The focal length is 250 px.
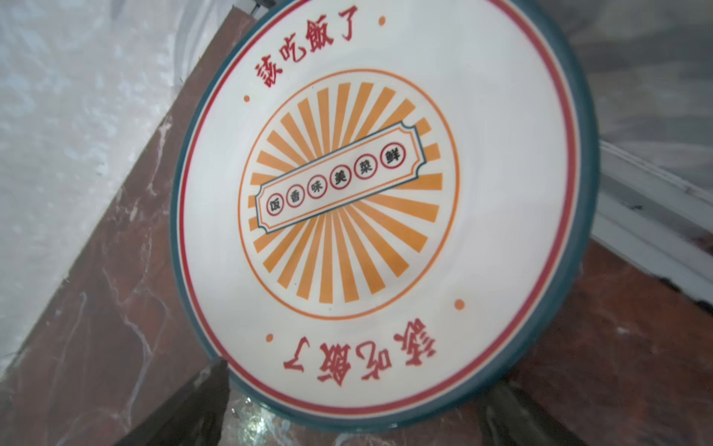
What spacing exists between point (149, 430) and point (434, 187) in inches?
4.58

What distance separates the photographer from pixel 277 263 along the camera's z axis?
0.457 ft

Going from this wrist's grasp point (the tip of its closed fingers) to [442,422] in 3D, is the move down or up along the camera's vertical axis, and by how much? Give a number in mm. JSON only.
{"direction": "down", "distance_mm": 25}

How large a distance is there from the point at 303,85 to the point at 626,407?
0.188 meters

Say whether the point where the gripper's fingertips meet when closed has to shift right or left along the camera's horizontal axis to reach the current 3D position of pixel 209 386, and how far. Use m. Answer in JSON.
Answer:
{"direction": "left", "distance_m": 0.046}

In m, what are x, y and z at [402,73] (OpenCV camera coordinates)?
(0.026, -0.068, 0.120)

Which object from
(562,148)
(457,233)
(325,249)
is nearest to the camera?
(562,148)

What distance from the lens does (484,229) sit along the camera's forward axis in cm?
9.4

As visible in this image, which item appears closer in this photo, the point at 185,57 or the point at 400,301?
the point at 400,301

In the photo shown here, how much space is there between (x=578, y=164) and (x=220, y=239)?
6.71 inches

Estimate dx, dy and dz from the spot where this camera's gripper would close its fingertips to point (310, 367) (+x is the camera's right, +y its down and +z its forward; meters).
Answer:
(-0.017, 0.008, 0.015)

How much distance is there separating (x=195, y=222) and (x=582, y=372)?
0.200 m

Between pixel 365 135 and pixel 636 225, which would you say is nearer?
pixel 636 225

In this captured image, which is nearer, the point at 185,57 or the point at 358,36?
the point at 358,36

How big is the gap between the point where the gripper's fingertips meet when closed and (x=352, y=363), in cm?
1.0

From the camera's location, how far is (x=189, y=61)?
21.7 centimetres

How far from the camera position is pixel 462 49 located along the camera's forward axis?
104 millimetres

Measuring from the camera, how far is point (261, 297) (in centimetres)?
13.6

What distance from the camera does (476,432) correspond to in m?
0.097

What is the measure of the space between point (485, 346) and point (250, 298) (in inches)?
4.47

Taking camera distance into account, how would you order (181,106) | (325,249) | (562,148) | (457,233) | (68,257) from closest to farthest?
1. (562,148)
2. (457,233)
3. (325,249)
4. (181,106)
5. (68,257)

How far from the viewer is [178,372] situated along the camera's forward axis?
0.164 metres

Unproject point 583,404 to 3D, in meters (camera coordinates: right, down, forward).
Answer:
(0.081, 0.058, 0.086)

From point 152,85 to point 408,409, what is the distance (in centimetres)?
30.0

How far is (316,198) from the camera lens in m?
0.135

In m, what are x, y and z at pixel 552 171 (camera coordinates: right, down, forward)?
(0.066, -0.016, 0.081)

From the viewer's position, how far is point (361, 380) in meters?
0.100
